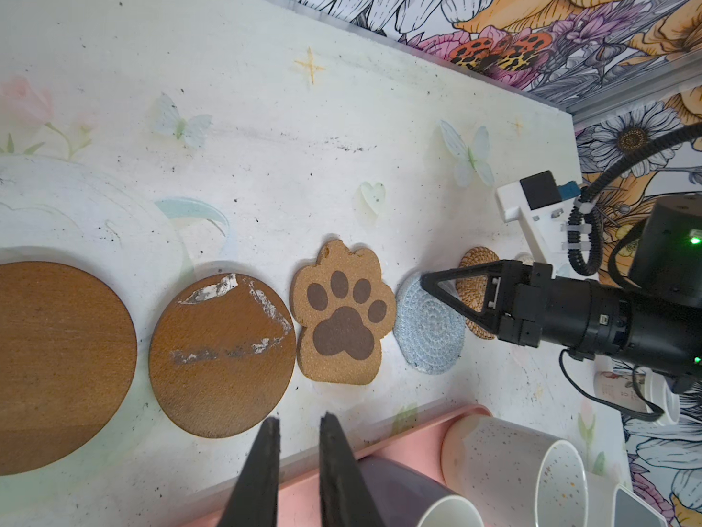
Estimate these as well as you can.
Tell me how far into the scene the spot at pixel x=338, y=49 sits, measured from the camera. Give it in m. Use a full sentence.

Judging by eye, the spot at pixel x=338, y=49 is 0.338 m from the camera.

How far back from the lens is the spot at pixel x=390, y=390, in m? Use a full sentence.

Measured from the camera, the spot at pixel x=390, y=390 is 0.334 m away.

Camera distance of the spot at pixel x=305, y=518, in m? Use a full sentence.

In this image, the depth of the spot at pixel x=305, y=518 is roughly 0.262 m.

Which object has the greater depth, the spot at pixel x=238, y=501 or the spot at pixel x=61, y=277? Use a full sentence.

From the camera's viewpoint, the farther of the spot at pixel x=238, y=501 and the spot at pixel x=61, y=277 is the spot at pixel x=61, y=277.

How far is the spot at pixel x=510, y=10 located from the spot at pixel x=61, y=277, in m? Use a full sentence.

Going straight from the spot at pixel x=510, y=10 to the spot at pixel x=61, y=277 covers 0.520 m.

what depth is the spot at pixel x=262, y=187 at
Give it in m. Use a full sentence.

From the viewpoint of this photo, the spot at pixel x=262, y=187 is 0.271 m away.

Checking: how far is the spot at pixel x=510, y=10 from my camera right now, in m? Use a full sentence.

The spot at pixel x=510, y=10 has a depth from the camera of 0.408 m.

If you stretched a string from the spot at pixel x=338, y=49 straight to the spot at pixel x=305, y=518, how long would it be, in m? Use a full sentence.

Taking depth into account, the spot at pixel x=338, y=49 and the spot at pixel x=305, y=518 are 0.412 m apart.

